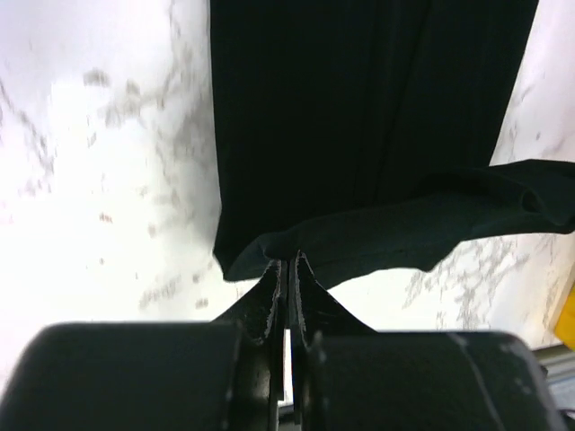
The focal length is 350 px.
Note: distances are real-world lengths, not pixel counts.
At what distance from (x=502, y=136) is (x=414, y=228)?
21.9 centimetres

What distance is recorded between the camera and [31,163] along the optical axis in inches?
8.54

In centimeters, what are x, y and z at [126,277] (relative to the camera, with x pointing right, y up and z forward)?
(-12.6, -4.6, 26.5)

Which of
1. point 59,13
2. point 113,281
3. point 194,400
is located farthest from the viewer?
point 113,281

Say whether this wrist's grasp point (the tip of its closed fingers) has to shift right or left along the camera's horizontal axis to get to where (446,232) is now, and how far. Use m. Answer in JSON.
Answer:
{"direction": "right", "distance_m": 0.098}

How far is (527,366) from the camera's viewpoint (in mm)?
32

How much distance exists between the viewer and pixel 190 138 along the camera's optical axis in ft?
0.806

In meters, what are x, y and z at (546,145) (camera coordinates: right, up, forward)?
(0.277, 0.079, 0.380)

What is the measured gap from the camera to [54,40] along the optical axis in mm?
199

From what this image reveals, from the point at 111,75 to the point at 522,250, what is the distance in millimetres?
471

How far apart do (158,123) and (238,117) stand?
5.4 centimetres

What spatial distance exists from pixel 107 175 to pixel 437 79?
0.884 feet

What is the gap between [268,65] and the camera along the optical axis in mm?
242

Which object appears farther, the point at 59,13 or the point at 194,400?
the point at 59,13

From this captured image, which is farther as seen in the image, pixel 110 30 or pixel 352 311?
pixel 352 311

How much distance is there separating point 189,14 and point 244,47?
38 mm

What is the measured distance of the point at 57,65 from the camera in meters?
0.204

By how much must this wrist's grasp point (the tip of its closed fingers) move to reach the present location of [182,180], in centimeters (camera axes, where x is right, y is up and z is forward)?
(-7.8, 4.5, 10.5)

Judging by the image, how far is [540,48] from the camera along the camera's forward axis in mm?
329

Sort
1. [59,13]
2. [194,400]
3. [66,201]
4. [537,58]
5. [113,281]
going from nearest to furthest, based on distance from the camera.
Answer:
[194,400]
[59,13]
[66,201]
[113,281]
[537,58]

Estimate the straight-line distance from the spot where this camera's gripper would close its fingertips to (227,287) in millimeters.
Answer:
165

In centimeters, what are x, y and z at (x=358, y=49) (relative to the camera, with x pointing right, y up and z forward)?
(4.9, 12.4, 26.0)

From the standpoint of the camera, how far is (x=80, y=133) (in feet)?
0.723

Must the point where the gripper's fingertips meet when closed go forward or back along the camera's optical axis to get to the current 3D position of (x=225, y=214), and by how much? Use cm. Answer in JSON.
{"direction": "forward", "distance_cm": 12.3}

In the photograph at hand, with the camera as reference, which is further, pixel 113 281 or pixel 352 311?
pixel 352 311

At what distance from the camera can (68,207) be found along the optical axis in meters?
0.234

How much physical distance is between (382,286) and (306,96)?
0.212 meters
